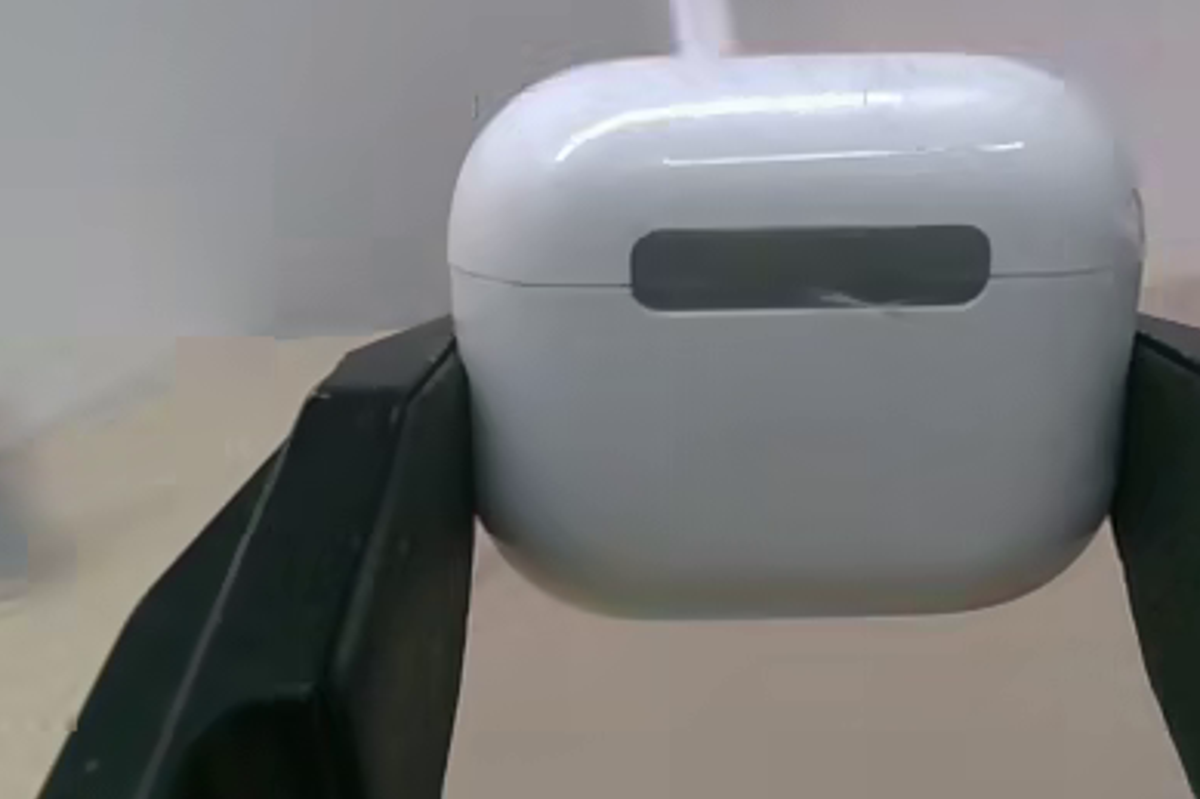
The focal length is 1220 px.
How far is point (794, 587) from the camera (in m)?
0.089
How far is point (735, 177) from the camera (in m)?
0.082
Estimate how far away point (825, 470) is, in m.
0.086
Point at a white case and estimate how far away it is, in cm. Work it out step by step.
Location: (797, 310)
Opposite edges: (462, 341), (1134, 329)
Apparent size = √((1134 − 462)² + (341 − 329)²) = 672 px
True size ≈ 4.7 cm
Depth = focal length × true size ÷ apparent size = 1220 × 4.7 ÷ 672 = 8.5 cm
